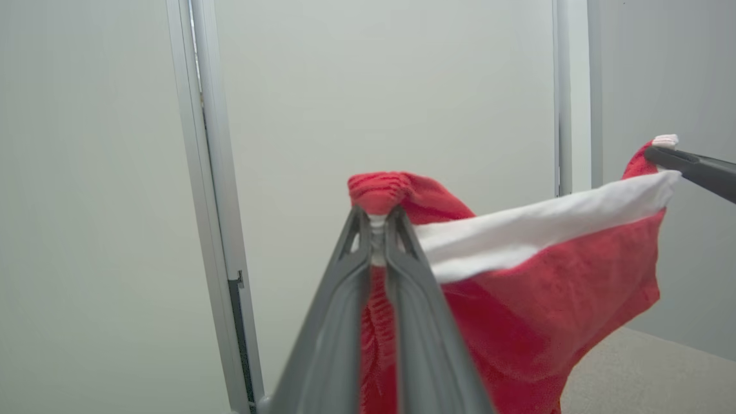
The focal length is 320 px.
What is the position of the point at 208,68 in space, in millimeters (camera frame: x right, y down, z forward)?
(-266, -232, 518)

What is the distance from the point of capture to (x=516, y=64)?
2.494 feet

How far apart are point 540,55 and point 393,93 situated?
18.65 inches

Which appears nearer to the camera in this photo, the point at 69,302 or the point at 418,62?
the point at 69,302

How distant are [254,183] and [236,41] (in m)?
0.247

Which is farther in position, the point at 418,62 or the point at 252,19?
the point at 418,62

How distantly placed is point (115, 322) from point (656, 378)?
30.92 inches

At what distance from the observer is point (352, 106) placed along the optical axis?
0.630 m

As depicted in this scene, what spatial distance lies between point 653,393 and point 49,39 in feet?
3.053

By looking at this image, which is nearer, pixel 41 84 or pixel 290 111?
pixel 41 84

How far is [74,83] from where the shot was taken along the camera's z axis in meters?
0.434

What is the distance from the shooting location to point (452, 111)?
0.694 meters

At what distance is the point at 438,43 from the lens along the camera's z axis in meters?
0.653

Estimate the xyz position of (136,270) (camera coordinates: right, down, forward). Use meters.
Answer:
(-0.359, 0.099, 0.501)

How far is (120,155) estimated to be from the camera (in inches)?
18.61

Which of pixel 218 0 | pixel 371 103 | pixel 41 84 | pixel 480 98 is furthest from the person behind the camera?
pixel 480 98

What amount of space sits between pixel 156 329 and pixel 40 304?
155 mm

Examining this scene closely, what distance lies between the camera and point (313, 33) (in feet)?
1.919

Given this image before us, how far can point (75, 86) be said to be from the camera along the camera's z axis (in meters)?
0.436

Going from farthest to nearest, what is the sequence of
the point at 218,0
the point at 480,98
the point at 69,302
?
the point at 480,98 → the point at 218,0 → the point at 69,302

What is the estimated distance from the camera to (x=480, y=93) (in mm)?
719

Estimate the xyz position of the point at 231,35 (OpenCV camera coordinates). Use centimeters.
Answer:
(-23.3, -29.5, 52.8)

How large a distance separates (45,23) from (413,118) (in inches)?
23.59
